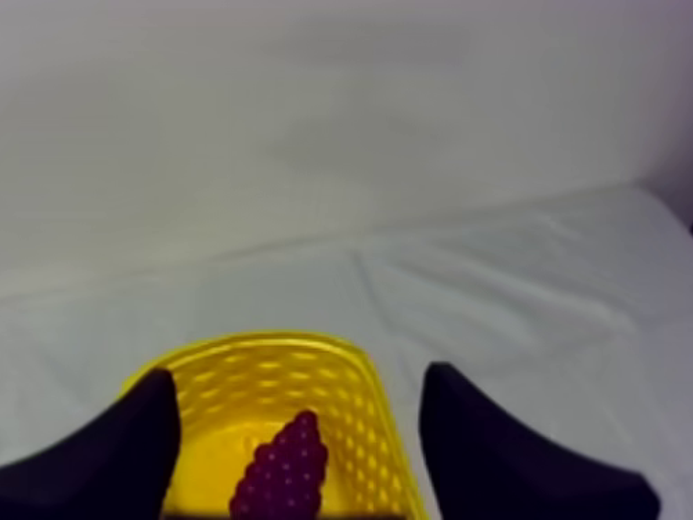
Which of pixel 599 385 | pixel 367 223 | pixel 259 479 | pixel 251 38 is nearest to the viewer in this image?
pixel 259 479

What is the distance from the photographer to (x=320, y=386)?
396 mm

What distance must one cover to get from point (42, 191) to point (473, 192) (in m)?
0.472

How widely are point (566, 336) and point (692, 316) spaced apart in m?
0.193

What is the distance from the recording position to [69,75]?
38.4 cm

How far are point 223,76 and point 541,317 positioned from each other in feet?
1.274

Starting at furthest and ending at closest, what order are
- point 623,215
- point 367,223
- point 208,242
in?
point 623,215, point 367,223, point 208,242

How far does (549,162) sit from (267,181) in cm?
35.6

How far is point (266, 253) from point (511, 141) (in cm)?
30.6

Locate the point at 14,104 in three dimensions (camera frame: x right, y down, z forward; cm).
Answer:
(-28.0, -13.3, 37.9)

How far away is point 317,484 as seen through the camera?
14.05 inches

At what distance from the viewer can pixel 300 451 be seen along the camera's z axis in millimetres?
370

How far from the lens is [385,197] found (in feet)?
1.914

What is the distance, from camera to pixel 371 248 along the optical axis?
58.0cm

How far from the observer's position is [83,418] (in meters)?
0.412

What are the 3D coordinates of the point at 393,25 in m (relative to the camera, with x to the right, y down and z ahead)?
(0.044, -0.213, 0.455)

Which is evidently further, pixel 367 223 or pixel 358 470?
pixel 367 223

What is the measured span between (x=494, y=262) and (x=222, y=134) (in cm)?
31.8

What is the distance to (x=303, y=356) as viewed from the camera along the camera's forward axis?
382mm

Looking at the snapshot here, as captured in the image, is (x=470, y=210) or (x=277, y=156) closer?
(x=277, y=156)

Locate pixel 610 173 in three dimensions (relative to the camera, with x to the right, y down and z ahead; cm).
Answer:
(37.5, -12.2, 69.0)

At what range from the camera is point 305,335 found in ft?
1.229

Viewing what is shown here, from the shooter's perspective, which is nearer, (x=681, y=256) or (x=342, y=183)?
(x=342, y=183)
